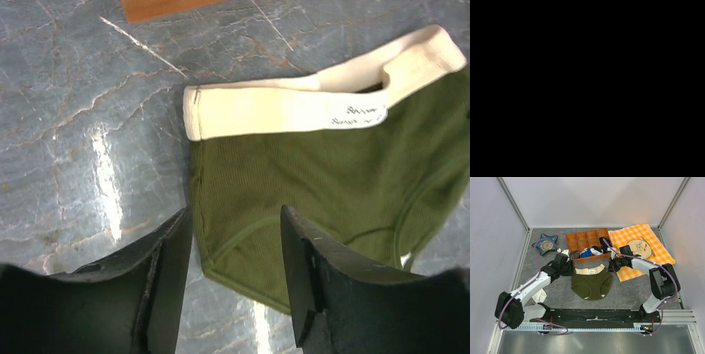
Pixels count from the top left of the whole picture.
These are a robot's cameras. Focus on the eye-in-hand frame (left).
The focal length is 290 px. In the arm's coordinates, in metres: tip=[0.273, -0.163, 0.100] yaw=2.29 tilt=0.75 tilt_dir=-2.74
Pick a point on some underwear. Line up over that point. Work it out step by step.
Underwear: at (316, 178)
Where the gripper would land: (207, 183)
Offset right in the image ≈ 0.100 m
Offset up in the image ≈ -0.001 m
Image right, in the arm's axes = (cos(yaw), sin(yaw)) = (cos(2.29), sin(2.29)) = (-0.659, 0.752)
Image up, in the arm's axes = (-sin(yaw), cos(yaw)) = (-0.752, -0.659)
Move = offset right × image right + offset up × image up = 0.100 × (-0.659, 0.752) + (-0.001) × (-0.752, -0.659) = (-0.065, 0.076) m
Target = tip + move = (0.273, -0.163) + (-0.065, 0.076) = (0.208, -0.087) m
Length of the move = √((-0.065)² + 0.076²) = 0.100 m
Already lined up (within 0.02 m)? 0.100 ≥ 0.02, so no
